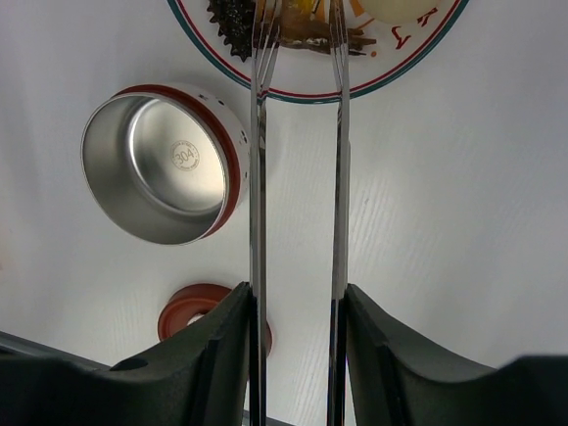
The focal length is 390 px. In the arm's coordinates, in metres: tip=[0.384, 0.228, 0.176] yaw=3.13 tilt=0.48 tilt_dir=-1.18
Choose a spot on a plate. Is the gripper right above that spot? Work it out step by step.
Plate: pixel (402, 44)
Where the gripper would land: (342, 177)
Offset right in the picture ~ 0.036 m
Offset up in the picture ~ 0.090 m
Picture right, in the arm's axes = (cos(yaw), sin(yaw)) = (cos(3.13), sin(3.13)) = (-1.000, 0.012)
Picture up, in the arm's axes = (-sin(yaw), cos(yaw)) = (-0.012, -1.000)
Move = offset right * picture right + offset up * picture up = 0.036 * (-1.000, 0.012) + 0.090 * (-0.012, -1.000) = (-0.037, -0.090) m
Goal = tip + move = (0.384, 0.228) + (-0.037, -0.090) = (0.347, 0.138) m
Distance to move = sqrt((-0.037)**2 + (-0.090)**2) = 0.097 m
Lined up (within 0.02 m)? 0.097 >= 0.02, so no
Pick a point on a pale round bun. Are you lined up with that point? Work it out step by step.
Pale round bun: pixel (388, 14)
Where the gripper would land: (342, 177)
Offset right in the picture ~ 0.026 m
Offset up in the picture ~ 0.105 m
Picture right, in the arm's axes = (cos(yaw), sin(yaw)) = (cos(3.13), sin(3.13)) = (-1.000, 0.012)
Picture up, in the arm's axes = (-sin(yaw), cos(yaw)) = (-0.012, -1.000)
Move = offset right * picture right + offset up * picture up = 0.026 * (-1.000, 0.012) + 0.105 * (-0.012, -1.000) = (-0.027, -0.105) m
Goal = tip + move = (0.384, 0.228) + (-0.027, -0.105) = (0.357, 0.123) m
Distance to move = sqrt((-0.027)**2 + (-0.105)**2) = 0.108 m
Lined up (within 0.02 m)? 0.108 >= 0.02, so no
